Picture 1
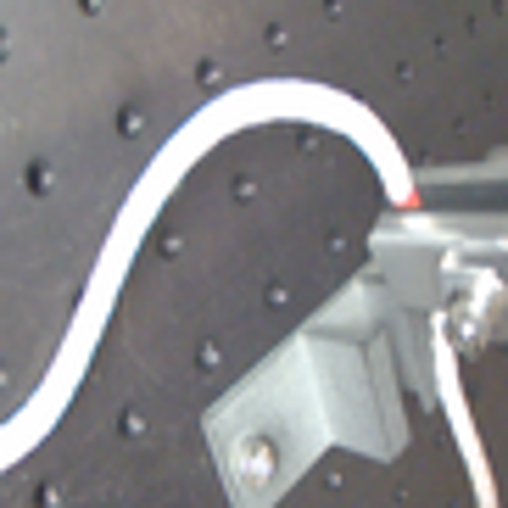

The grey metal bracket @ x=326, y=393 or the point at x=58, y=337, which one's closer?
The point at x=58, y=337

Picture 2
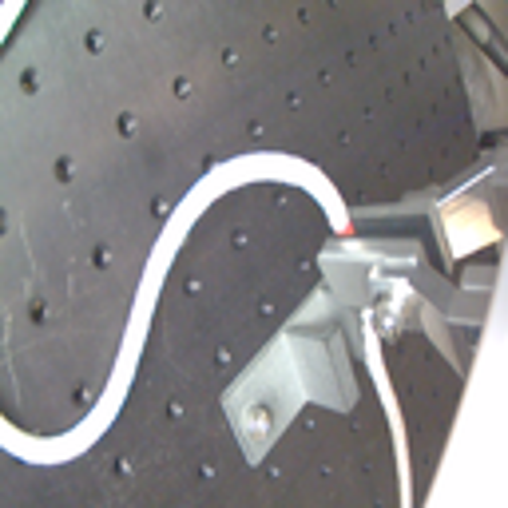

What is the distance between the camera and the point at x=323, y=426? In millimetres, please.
189 mm

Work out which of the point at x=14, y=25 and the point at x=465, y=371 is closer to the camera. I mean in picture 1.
The point at x=14, y=25

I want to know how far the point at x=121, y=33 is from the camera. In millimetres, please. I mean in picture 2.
133 mm

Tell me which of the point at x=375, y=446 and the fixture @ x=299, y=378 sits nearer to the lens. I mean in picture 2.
The fixture @ x=299, y=378

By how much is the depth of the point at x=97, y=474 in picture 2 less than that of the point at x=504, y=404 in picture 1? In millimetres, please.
100 mm

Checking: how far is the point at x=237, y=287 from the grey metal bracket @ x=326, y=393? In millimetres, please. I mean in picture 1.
35 mm

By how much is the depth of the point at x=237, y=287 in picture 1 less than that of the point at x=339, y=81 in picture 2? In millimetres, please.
41 mm

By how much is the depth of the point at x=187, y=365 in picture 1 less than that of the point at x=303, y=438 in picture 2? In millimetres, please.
35 mm

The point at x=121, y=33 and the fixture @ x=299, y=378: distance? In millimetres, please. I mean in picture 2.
124 mm

